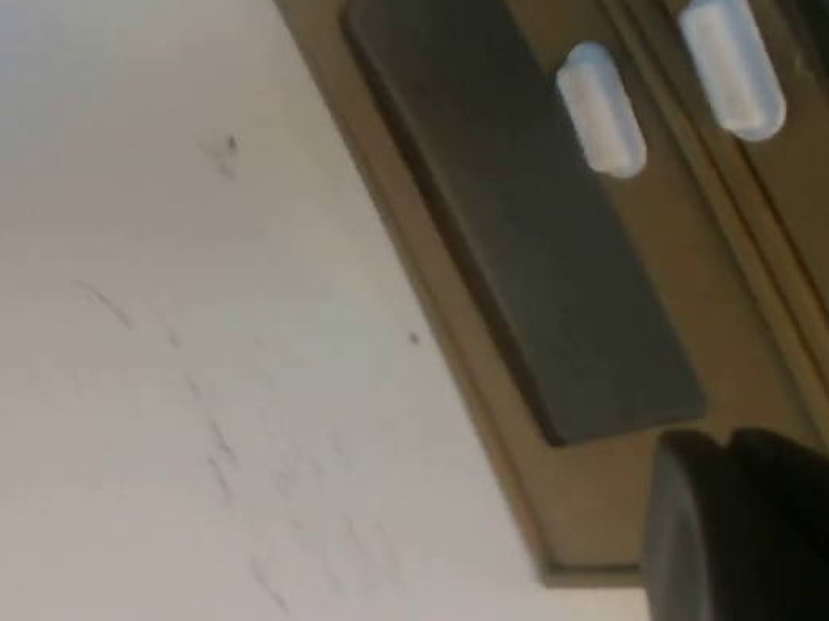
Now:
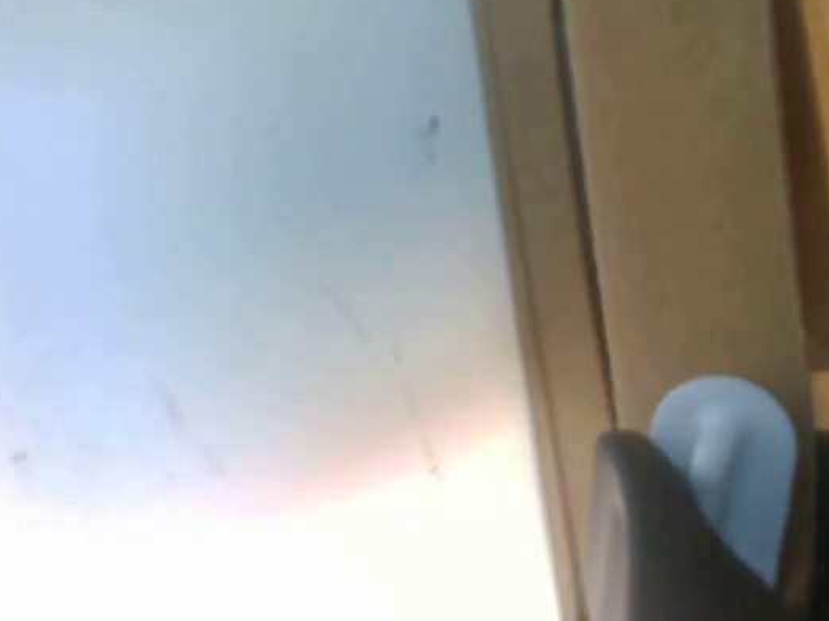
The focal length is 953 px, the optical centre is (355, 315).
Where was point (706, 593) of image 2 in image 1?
on the gripper
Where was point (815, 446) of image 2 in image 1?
on the gripper
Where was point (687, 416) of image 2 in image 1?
out of view
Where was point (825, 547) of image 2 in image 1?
on the gripper
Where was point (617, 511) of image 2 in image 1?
on the gripper
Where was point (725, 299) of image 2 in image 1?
out of view
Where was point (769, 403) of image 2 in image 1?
out of view
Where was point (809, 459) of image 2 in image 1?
on the gripper
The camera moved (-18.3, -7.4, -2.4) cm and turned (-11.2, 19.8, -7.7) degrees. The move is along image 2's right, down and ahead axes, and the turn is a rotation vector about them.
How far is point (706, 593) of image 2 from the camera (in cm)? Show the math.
Same point in image 1: it moves with the camera, so can't triangulate
Depth by eye ≈ 7.7 cm
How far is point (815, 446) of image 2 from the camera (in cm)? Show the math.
Same point in image 1: it moves with the camera, so can't triangulate
Depth by eye ≈ 10.7 cm
